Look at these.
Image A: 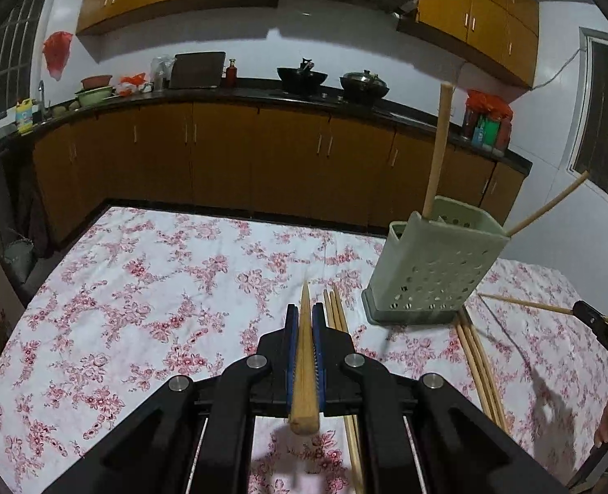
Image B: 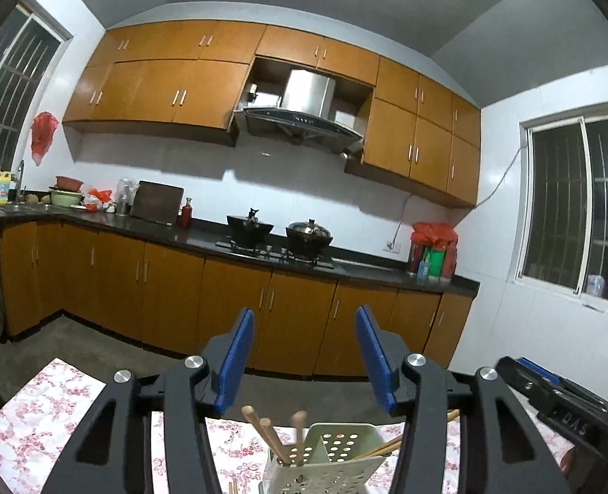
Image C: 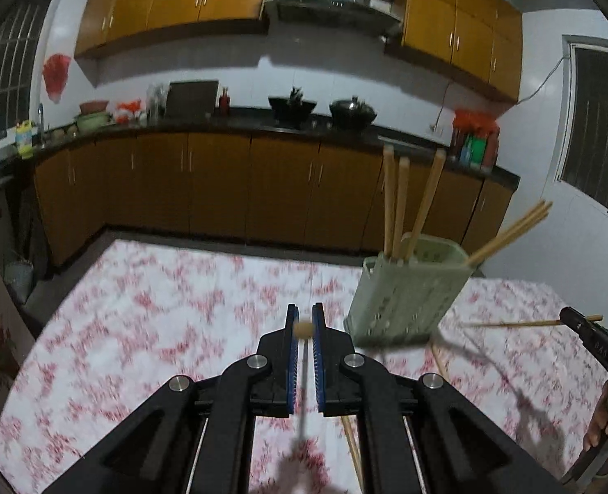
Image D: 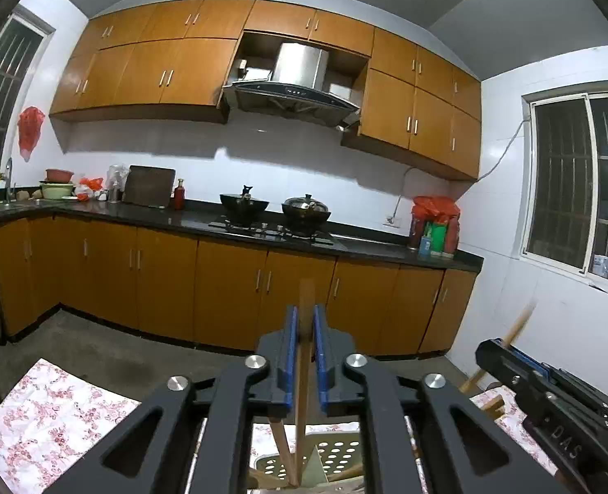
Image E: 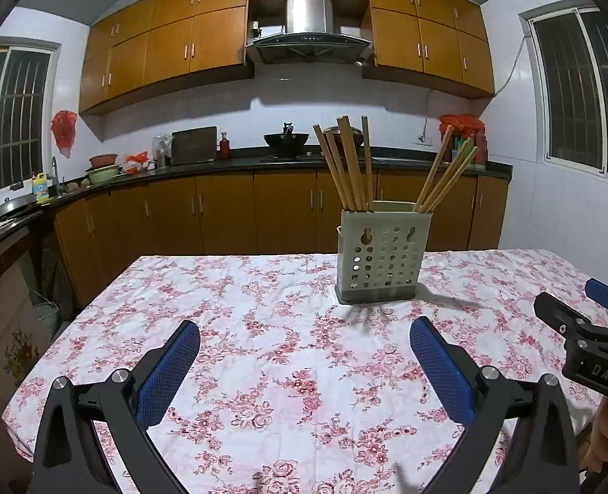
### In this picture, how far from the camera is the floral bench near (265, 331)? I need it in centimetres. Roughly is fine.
That's 32 cm.

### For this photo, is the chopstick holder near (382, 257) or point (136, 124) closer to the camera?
That would be the chopstick holder near (382, 257).

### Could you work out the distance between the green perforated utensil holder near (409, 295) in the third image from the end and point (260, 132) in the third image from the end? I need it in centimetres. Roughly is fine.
I'd say 128 cm.

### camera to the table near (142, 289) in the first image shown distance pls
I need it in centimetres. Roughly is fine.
Estimated at 26 cm.

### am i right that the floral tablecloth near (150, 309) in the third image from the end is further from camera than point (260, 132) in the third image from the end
No.

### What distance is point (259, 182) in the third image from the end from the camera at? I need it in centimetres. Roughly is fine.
144 cm.

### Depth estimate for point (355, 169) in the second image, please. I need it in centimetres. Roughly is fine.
Roughly 187 cm from the viewpoint.

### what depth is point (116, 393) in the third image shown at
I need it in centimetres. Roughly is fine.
About 19 cm.

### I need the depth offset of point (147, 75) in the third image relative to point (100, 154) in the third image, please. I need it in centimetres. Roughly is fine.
21 cm more distance.

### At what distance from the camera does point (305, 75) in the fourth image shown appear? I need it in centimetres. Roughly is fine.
144 cm, roughly.

